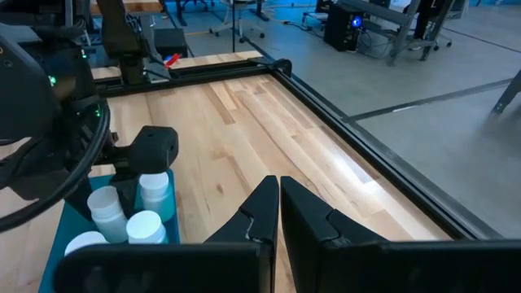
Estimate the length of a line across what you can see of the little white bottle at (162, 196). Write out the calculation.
Real size ≈ 3.8 cm
Opposite edges: (142, 200), (173, 195)
Size in the image = √((173 − 142)² + (200 − 195)²) = 31 px
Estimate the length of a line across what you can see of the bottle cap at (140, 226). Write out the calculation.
Real size ≈ 3.8 cm
Opposite edges: (126, 227), (163, 226)
Size in the image = √((163 − 126)² + (227 − 226)²) = 37 px
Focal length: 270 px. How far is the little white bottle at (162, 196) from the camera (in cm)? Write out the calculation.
Distance = focal length × real size / size in the image = 270 × 3.8 / 31 = 33.1 cm
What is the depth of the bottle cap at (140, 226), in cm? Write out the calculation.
Distance = focal length × real size / size in the image = 270 × 3.8 / 37 = 27.7 cm
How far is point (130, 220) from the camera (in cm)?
28.7
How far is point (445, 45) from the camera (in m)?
3.79
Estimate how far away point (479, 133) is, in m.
2.16
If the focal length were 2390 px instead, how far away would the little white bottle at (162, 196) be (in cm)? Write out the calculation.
Distance = focal length × real size / size in the image = 2390 × 3.8 / 31 = 293.0 cm
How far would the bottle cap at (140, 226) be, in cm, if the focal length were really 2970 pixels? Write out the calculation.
Distance = focal length × real size / size in the image = 2970 × 3.8 / 37 = 305.0 cm
